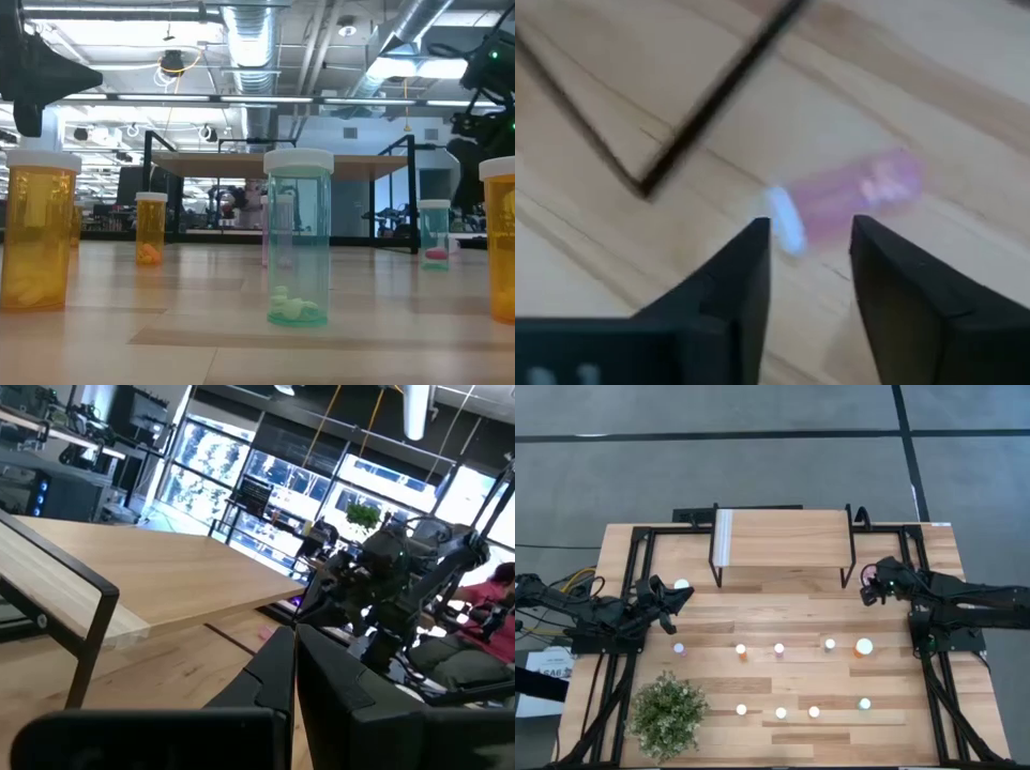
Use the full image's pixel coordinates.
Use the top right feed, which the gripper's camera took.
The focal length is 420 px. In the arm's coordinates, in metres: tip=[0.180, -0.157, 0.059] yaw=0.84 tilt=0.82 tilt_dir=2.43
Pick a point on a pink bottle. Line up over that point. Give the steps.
Pink bottle: at (852, 192)
Where the gripper would land: (802, 281)
Error right in the image ≈ 0.023 m
Error up in the image ≈ 0.038 m
Image right, in the arm's axes = (cos(yaw), sin(yaw)) = (cos(0.84), sin(0.84)) = (0.667, 0.745)
Image up, in the arm's axes = (-sin(yaw), cos(yaw)) = (-0.745, 0.667)
Move = error right × image right + error up × image up = 0.023 × (0.667, 0.745) + 0.038 × (-0.745, 0.667) = (-0.013, 0.042) m
New position = tip + move = (0.180, -0.157) + (-0.013, 0.042) = (0.167, -0.115) m
Length of the move = √((-0.013)² + 0.042²) = 0.044 m
Already lined up (within 0.02 m)? 0.044 ≥ 0.02, so no
